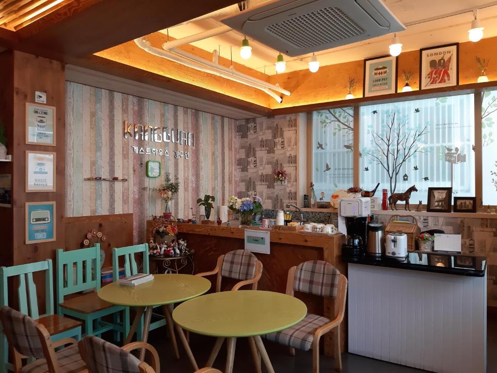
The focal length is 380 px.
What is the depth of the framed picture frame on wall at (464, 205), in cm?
505.5
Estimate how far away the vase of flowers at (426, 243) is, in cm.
397.1
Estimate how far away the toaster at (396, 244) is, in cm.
349.8
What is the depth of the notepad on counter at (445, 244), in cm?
371.7
